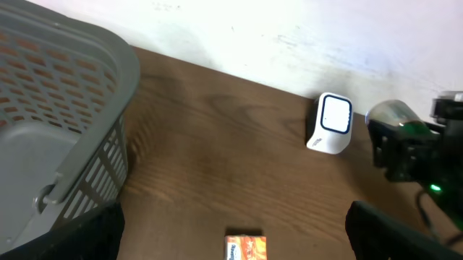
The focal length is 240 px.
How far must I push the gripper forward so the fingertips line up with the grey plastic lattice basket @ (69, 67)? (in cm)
around 22.3cm

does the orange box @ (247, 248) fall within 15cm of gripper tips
no

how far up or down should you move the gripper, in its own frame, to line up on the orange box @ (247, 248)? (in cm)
28.8cm down

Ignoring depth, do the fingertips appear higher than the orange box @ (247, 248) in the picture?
yes

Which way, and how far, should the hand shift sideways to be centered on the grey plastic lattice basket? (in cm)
20.3cm to the left

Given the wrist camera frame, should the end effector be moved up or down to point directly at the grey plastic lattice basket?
up

